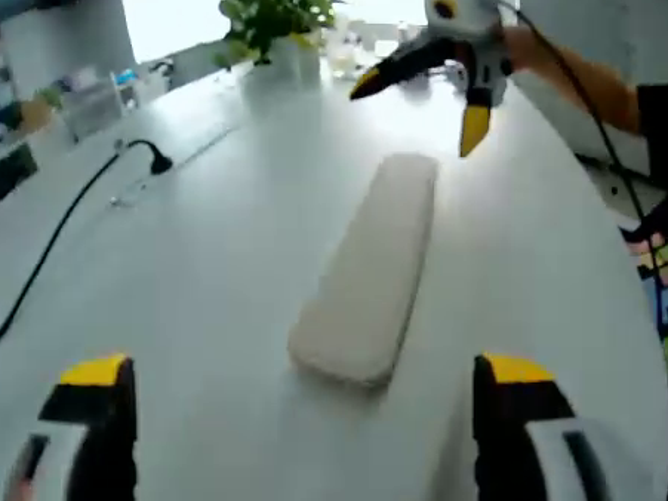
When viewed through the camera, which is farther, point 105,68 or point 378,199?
point 105,68

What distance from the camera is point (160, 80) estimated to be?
2133mm

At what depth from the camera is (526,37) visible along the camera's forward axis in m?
0.231

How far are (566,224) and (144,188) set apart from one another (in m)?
0.498

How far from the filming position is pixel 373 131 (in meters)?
0.426

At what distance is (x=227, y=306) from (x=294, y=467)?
0.394 feet

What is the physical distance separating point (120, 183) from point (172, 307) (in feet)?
0.993

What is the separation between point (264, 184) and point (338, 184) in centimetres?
8.2

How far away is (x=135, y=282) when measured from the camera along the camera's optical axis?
225 mm

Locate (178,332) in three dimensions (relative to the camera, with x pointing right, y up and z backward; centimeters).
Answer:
(-10.4, -5.8, -18.8)

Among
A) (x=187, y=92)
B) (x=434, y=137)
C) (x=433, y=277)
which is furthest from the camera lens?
(x=187, y=92)

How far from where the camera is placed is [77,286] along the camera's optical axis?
0.725 feet

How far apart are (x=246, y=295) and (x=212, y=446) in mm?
109

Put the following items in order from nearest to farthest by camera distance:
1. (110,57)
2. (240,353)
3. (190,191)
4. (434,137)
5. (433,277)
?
(240,353)
(433,277)
(190,191)
(434,137)
(110,57)

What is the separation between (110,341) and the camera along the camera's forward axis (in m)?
0.179

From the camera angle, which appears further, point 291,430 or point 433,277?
point 433,277

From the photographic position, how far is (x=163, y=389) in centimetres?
15.6

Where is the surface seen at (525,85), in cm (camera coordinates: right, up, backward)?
(128.3, 103.1, -153.5)

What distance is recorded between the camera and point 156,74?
2072 millimetres

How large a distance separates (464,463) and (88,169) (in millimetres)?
695

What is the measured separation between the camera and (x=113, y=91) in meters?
1.622

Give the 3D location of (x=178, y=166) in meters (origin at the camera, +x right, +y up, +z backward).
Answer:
(-0.220, 0.117, -0.391)

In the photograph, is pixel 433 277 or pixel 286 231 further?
pixel 286 231
